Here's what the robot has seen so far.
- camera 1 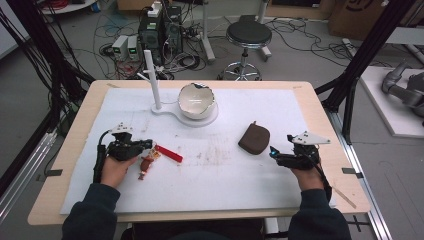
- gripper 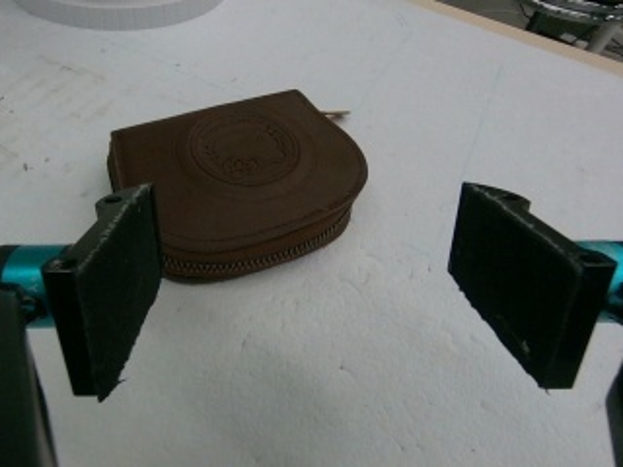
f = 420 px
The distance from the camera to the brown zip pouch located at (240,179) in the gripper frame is 17.5 centimetres.
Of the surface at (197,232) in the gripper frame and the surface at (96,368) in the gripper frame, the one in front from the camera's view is the surface at (96,368) in the gripper frame.
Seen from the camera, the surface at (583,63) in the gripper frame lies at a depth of 34.5 centimetres.
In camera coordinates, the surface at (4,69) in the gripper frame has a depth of 23.1 centimetres.
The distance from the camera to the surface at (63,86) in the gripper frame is 23.0 centimetres.
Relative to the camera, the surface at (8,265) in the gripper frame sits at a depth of 7.7 centimetres.
